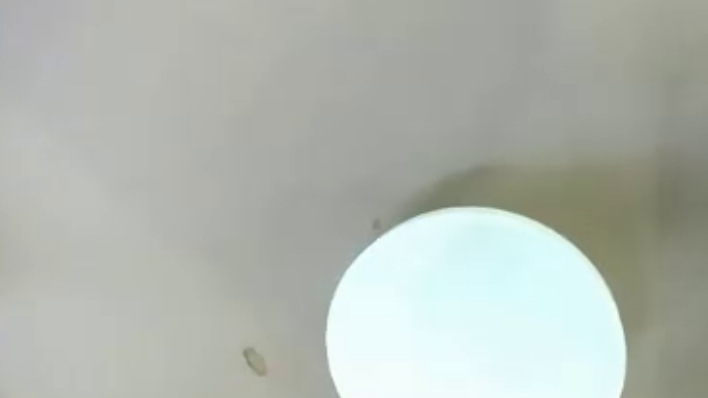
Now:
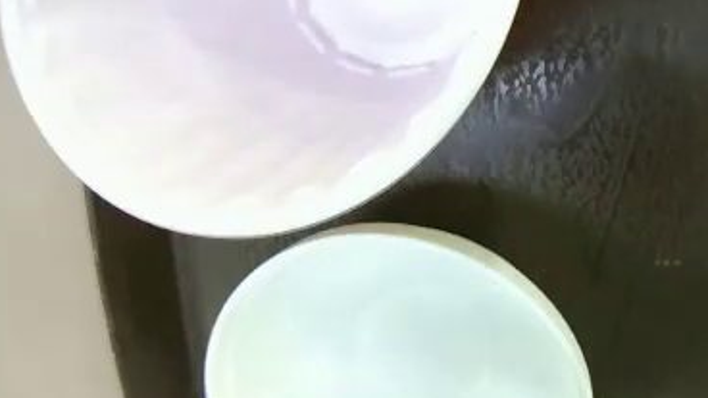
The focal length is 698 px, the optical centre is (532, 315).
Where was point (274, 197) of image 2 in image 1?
out of view
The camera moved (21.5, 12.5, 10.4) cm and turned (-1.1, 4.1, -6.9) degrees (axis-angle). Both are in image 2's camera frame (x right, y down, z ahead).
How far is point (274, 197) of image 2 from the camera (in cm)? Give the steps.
Same point in image 1: out of view, so can't triangulate
Depth ~ 10.8 cm
